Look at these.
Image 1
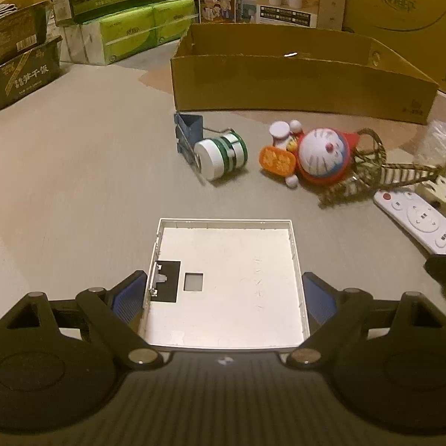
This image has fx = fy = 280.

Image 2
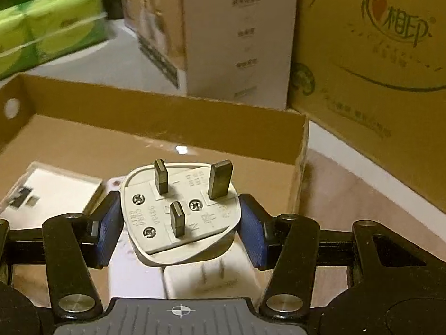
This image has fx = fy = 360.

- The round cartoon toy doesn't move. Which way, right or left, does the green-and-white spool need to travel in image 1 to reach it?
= right
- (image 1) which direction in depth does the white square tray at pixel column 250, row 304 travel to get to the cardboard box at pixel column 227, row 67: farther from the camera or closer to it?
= farther
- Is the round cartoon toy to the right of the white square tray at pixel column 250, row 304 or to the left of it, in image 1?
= right
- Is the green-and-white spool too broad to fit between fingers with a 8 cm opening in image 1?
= No
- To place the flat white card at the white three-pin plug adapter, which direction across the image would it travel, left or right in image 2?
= right
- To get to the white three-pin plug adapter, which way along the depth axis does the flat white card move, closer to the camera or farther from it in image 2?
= closer
